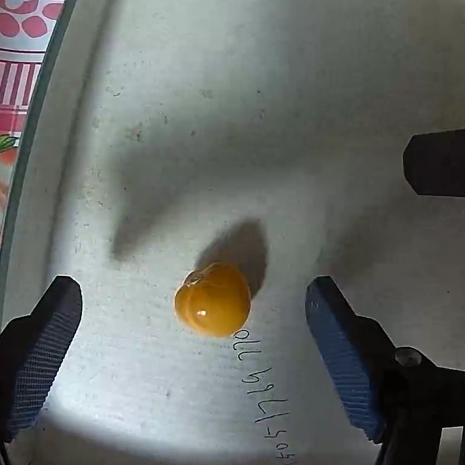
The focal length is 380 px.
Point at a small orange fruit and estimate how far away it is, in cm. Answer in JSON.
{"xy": [213, 308], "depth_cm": 11.8}
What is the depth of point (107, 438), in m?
0.124
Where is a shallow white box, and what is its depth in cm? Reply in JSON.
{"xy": [310, 42], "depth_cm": 15.5}
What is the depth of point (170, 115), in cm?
15.4
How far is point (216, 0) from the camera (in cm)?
16.7
